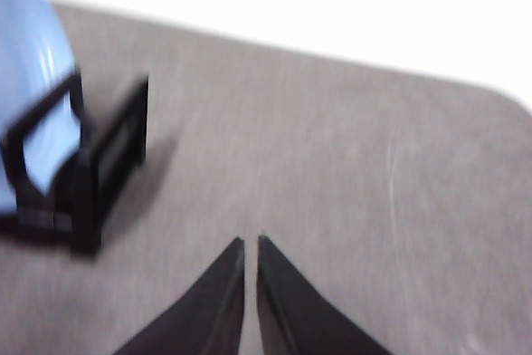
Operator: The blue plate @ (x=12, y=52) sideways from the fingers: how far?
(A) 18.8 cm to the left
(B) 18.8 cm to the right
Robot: A
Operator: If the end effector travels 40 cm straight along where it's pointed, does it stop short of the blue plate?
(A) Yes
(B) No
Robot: B
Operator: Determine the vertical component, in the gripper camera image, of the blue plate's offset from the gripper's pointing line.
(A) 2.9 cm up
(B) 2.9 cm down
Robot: A
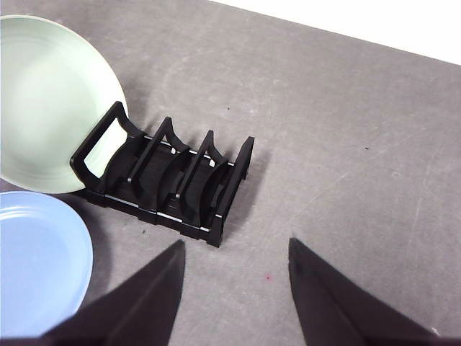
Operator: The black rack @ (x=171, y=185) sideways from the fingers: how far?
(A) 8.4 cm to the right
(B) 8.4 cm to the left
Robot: B
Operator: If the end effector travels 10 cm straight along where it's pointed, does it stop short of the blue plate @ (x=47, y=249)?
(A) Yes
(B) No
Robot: A
